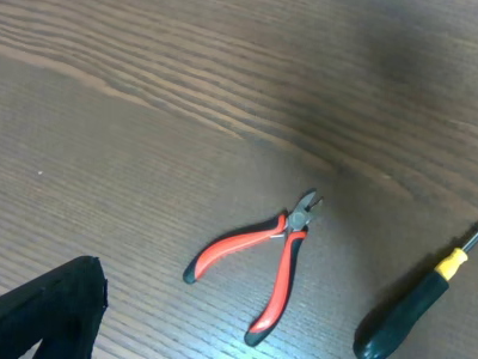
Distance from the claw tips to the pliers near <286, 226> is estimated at 18.6 cm.
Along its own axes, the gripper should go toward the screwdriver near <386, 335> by 6.0 cm right and 15.0 cm down.
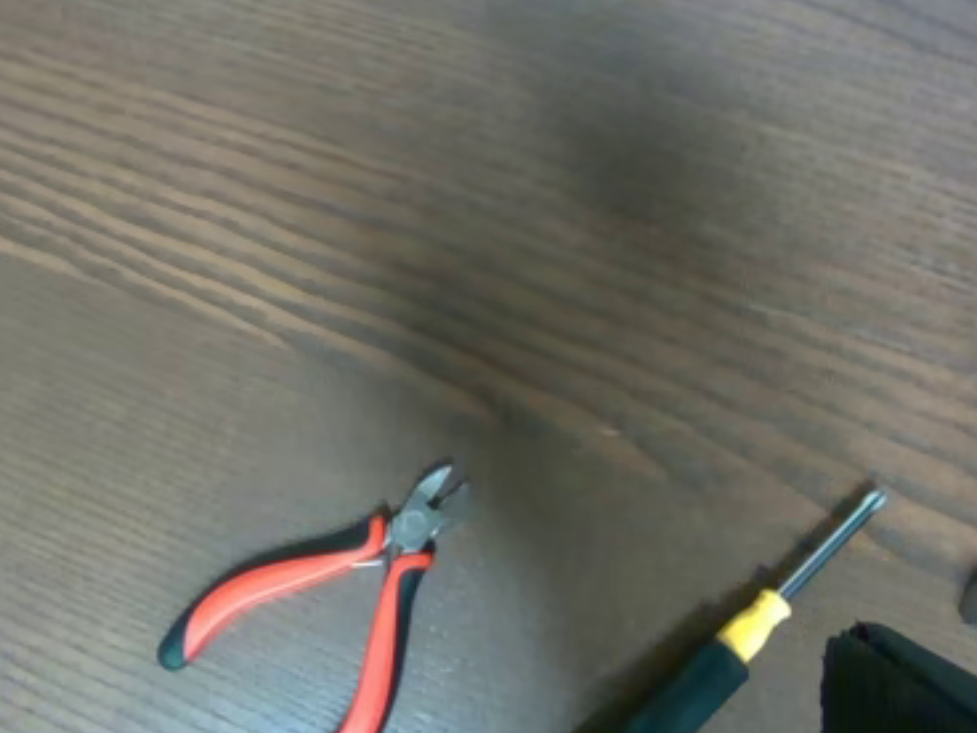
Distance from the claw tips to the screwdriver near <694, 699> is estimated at 19.7 cm.
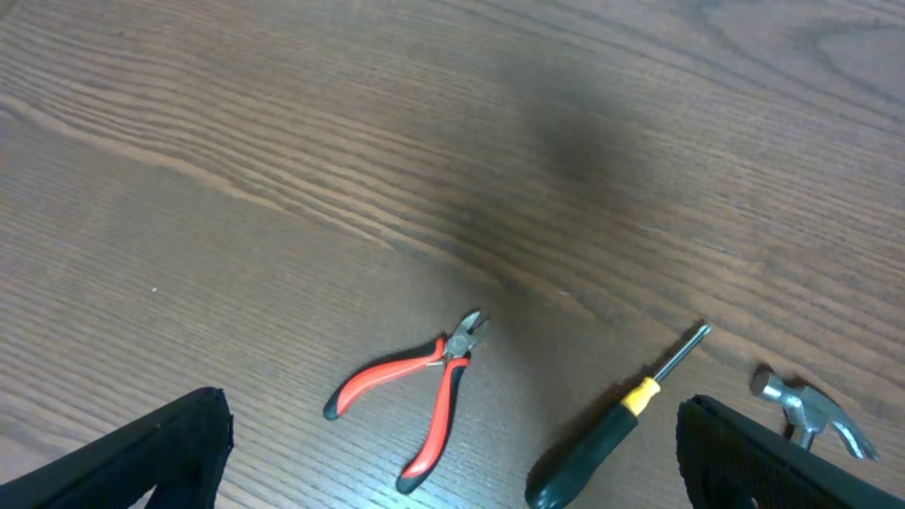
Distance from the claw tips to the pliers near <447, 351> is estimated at 18.5 cm.
